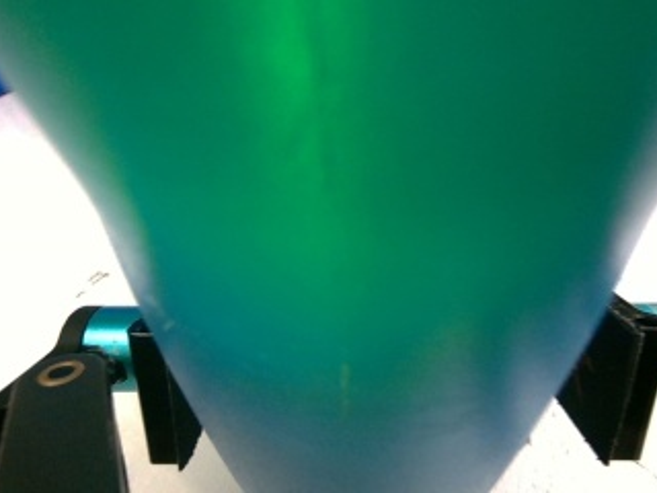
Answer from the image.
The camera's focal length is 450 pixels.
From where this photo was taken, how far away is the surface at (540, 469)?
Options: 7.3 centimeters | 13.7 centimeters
13.7 centimeters

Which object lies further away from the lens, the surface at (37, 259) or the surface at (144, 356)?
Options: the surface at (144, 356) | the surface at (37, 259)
the surface at (37, 259)

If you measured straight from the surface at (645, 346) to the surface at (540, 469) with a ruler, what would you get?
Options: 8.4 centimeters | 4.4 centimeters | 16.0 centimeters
8.4 centimeters

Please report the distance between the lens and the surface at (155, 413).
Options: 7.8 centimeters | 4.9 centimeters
7.8 centimeters

